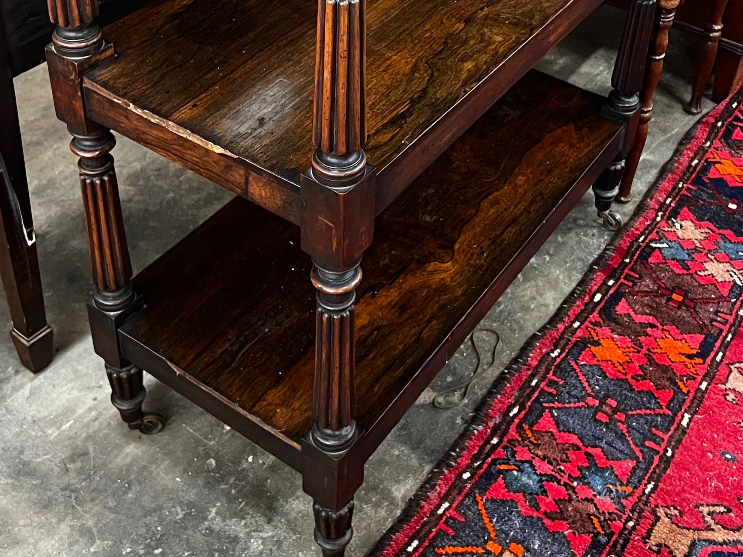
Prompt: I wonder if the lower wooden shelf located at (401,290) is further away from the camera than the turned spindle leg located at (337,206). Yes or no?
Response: Yes.

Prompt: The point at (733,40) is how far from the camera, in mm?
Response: Approximately 3093 millimetres.

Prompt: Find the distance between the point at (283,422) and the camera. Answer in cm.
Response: Approximately 206 centimetres.

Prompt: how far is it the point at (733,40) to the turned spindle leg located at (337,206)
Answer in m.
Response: Approximately 1.48 metres.

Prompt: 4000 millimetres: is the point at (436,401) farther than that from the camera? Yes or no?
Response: No.

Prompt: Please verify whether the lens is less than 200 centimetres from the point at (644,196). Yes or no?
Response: No.

